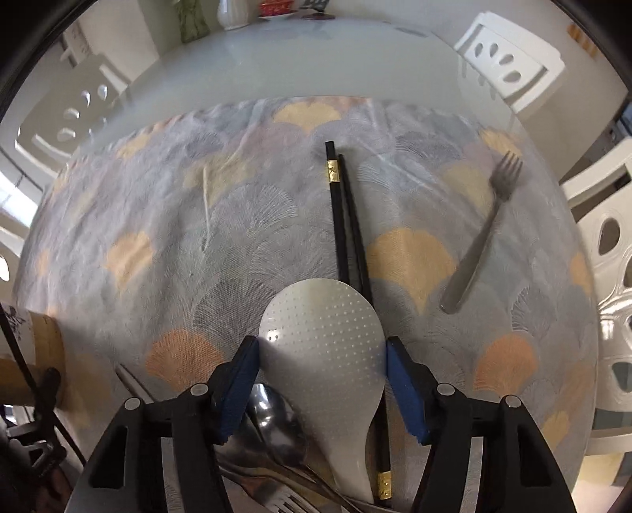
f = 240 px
[INFO] estimated 3D distance, the point at column 501, row 168 to the point at column 149, row 173: 32 centimeters
[INFO] the point at column 149, row 173 camera range: 17 centimeters
[INFO] distance camera to the point at column 501, row 168: 16 centimeters
[INFO] the point at column 458, row 332 behind the point at column 314, row 473 (depth): 2 centimeters
[INFO] nearer to lens (the point at column 232, row 406 / the point at column 356, row 124): the point at column 232, row 406
[INFO] the point at column 362, row 477 depth from viewpoint: 9 centimeters
[INFO] 3D dist the point at column 232, row 406 to the point at column 356, row 124: 21 centimeters
